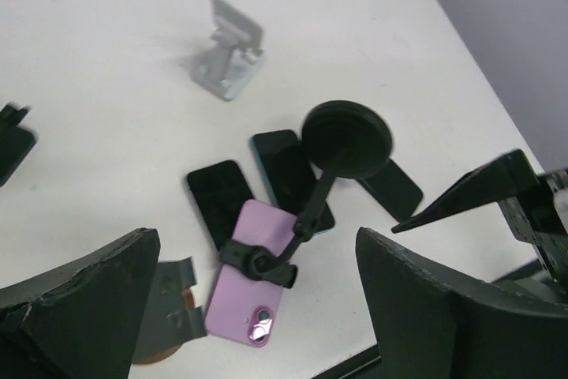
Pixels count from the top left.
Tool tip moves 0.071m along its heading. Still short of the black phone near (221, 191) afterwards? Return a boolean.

True

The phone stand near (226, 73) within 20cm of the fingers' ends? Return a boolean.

False

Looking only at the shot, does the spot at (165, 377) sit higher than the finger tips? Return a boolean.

False.

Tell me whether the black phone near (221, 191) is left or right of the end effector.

Easy: left.

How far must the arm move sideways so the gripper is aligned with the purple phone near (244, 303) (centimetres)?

It comes to 1.5cm to the left.

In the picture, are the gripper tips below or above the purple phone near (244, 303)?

In the picture, the gripper tips are above the purple phone near (244, 303).

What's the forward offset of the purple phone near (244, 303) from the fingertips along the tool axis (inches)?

2.4in.

